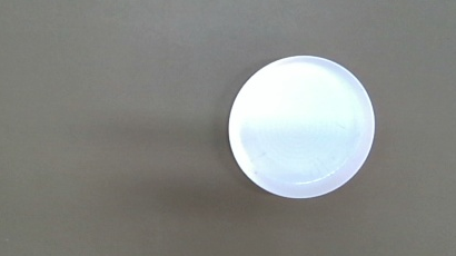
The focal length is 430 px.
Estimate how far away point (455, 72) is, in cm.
54.8
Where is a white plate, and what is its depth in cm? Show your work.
Pixel: (300, 124)
Endpoints: (229, 126), (374, 126)
Size in pixels = 374 − 229 = 145 px
Physical size ≈ 18.5 cm
Distance from the camera = focal length × physical size ÷ size in pixels = 430 × 18.5 ÷ 145 = 54.9 cm
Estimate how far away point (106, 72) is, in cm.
56.6
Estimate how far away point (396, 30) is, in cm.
54.3
